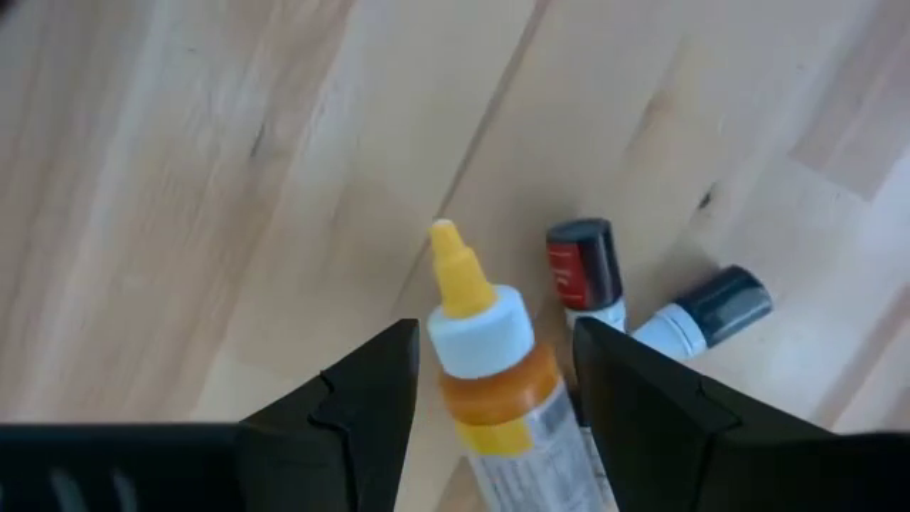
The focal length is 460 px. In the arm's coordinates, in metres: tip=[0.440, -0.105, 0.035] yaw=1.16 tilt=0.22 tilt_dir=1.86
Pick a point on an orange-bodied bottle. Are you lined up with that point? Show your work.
Orange-bodied bottle: at (504, 386)
Spot straight below the gripper: (491, 327)
Error right in the picture ≈ 0.004 m
Error up in the picture ≈ -0.016 m
Picture right, in the arm's axes = (cos(yaw), sin(yaw)) = (cos(1.16), sin(1.16)) = (0.399, 0.917)
Picture up, in the arm's axes = (-sin(yaw), cos(yaw)) = (-0.917, 0.399)
Move = error right · picture right + error up · picture up = 0.004 · (0.399, 0.917) + (-0.016) · (-0.917, 0.399) = (0.016, -0.003) m
Target = tip + move = (0.440, -0.105) + (0.016, -0.003) = (0.456, -0.108) m
Distance to move = √(0.016² + (-0.003)²) = 0.016 m
Lined up (within 0.02 m)? 0.016 < 0.02, so yes
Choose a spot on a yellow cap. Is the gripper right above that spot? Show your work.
Yellow cap: at (465, 289)
Spot straight below the gripper: (491, 327)
Error right in the picture ≈ -0.006 m
Error up in the picture ≈ 0.009 m
Picture right, in the arm's axes = (cos(yaw), sin(yaw)) = (cos(1.16), sin(1.16)) = (0.399, 0.917)
Picture up, in the arm's axes = (-sin(yaw), cos(yaw)) = (-0.917, 0.399)
Move = error right · picture right + error up · picture up = -0.006 · (0.399, 0.917) + 0.009 · (-0.917, 0.399) = (-0.011, -0.002) m
Target = tip + move = (0.440, -0.105) + (-0.011, -0.002) = (0.429, -0.107) m
Distance to move = √((-0.011)² + (-0.002)²) = 0.011 m
Lined up (within 0.02 m)? 0.011 < 0.02, so yes
